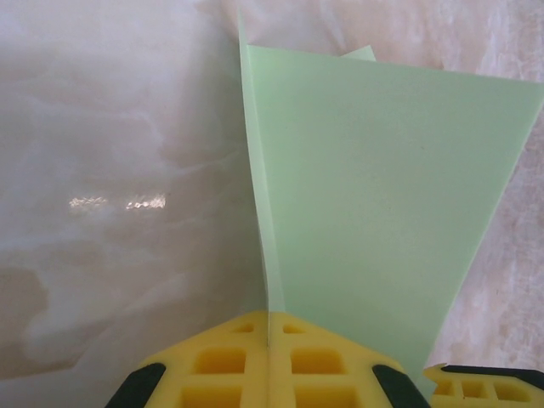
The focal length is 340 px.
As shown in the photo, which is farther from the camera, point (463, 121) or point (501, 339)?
point (501, 339)

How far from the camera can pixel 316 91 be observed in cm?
11.1

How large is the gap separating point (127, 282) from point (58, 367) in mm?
23

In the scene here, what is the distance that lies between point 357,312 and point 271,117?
7.3 centimetres

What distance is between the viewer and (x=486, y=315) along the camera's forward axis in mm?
241

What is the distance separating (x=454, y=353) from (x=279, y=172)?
0.183 meters

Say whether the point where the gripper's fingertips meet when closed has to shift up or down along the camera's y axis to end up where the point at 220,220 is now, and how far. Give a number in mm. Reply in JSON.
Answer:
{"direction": "up", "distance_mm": 30}

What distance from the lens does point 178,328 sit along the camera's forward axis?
0.092 metres

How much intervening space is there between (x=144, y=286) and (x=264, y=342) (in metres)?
0.035

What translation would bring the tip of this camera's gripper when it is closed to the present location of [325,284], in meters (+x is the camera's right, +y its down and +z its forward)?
(0.019, -0.008, 0.021)

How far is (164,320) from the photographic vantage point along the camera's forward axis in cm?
8.9

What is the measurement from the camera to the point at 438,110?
0.118 m

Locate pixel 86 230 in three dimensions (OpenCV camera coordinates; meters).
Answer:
(-0.042, 0.005, 0.077)

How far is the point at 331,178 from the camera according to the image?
114mm

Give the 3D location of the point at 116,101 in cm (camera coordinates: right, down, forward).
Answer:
(-3.6, -2.5, 7.9)

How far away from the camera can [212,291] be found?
0.098 metres

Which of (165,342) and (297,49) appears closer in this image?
(165,342)

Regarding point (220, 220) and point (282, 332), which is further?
point (220, 220)

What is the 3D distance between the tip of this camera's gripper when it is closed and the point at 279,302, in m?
0.018

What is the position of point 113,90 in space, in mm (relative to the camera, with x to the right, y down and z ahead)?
(-36, -28, 79)

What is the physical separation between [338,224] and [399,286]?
0.108 feet

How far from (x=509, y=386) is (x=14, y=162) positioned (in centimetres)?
15.2

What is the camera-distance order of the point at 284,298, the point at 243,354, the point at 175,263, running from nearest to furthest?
the point at 243,354 < the point at 175,263 < the point at 284,298

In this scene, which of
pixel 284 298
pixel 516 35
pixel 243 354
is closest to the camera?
pixel 243 354

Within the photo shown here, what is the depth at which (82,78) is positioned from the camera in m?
0.074

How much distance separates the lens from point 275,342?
0.235ft

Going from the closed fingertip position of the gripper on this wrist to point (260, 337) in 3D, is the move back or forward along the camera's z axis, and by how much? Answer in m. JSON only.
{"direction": "back", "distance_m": 0.019}
